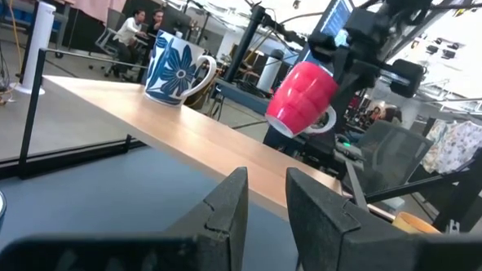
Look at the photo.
Working leftmost-first in the camera view, which should be grasped before the other, the blue-flowered mug near 179,57 or the red mug near 300,102?
Answer: The blue-flowered mug
Suppose someone nudged the red mug near 300,102 farther from the gripper. In the camera's view, would it shift left or right?
Answer: Right
If someone viewed this photo upside down, would the blue-flowered mug near 179,57 look higher than the red mug near 300,102 to them?
Answer: No
